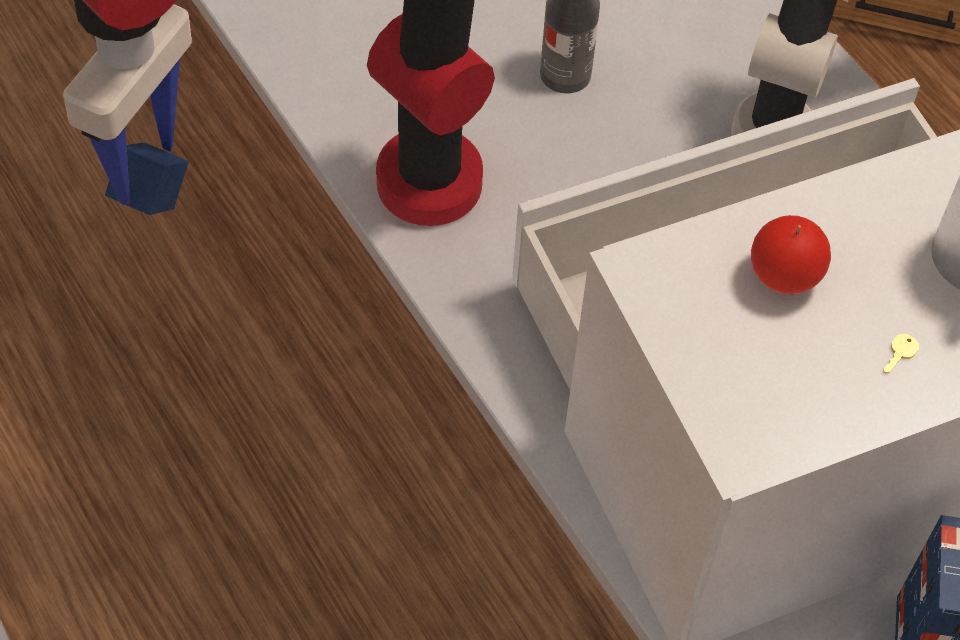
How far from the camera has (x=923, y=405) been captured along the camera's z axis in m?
1.50

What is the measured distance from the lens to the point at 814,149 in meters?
1.91

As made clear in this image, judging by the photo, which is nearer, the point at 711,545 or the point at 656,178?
the point at 711,545

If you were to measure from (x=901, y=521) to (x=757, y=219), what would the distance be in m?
0.31

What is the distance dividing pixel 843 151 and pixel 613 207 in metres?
0.28

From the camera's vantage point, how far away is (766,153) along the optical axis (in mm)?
1882

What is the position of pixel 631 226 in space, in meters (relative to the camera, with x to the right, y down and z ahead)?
(0.158, -0.098, 1.888)

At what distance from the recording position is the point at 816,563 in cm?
164.8

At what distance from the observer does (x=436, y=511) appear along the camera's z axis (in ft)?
8.59

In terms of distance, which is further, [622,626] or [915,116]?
[622,626]

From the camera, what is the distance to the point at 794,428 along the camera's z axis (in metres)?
1.48

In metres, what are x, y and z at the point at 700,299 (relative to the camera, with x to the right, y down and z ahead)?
(0.189, -0.018, 1.548)

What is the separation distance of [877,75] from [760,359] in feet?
5.58

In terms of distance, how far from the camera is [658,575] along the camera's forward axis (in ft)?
5.52

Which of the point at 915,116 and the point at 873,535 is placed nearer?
the point at 873,535

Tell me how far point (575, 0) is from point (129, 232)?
113.8 centimetres

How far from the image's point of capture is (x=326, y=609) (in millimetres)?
2529
